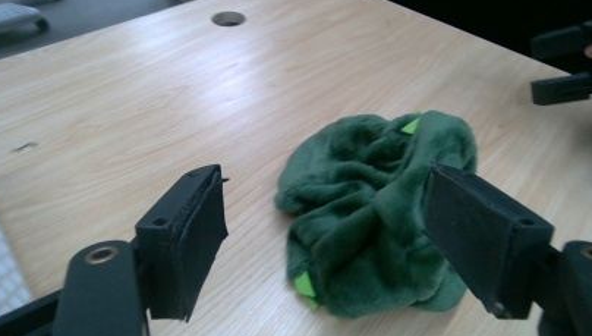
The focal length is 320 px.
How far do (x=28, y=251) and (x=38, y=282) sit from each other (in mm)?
28

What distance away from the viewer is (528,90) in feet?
1.256

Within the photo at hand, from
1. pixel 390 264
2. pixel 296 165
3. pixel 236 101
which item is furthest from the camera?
pixel 236 101

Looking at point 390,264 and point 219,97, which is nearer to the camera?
point 390,264

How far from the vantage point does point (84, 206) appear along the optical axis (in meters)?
0.248

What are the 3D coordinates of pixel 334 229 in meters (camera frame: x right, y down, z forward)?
(0.022, 0.036, 0.184)

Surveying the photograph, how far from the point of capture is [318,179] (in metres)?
0.231

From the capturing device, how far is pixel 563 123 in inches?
13.59

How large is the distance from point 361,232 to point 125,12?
1.835 metres

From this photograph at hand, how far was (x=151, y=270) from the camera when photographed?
2.72 inches

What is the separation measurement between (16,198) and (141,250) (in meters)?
0.261

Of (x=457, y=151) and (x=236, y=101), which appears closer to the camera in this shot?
(x=457, y=151)

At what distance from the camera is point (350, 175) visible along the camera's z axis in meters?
0.222

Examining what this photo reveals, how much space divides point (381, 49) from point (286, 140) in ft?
0.720

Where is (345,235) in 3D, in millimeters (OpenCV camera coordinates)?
(28, 38, 179)

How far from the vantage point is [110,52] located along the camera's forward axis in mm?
391

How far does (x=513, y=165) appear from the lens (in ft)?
0.990

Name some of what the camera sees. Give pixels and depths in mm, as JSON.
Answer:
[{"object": "cloth", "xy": [378, 212], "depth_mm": 165}]
